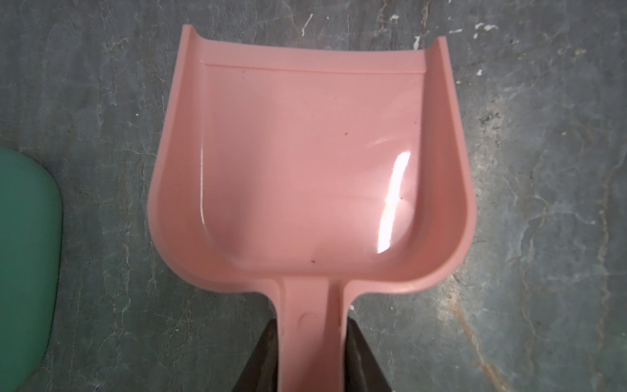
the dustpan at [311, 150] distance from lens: 126 millimeters
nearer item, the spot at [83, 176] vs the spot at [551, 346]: the spot at [551, 346]
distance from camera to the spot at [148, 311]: 166 millimeters
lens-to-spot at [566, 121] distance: 132 millimeters
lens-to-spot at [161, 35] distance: 176 millimeters
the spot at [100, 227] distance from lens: 176 millimeters
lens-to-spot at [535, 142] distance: 134 millimeters
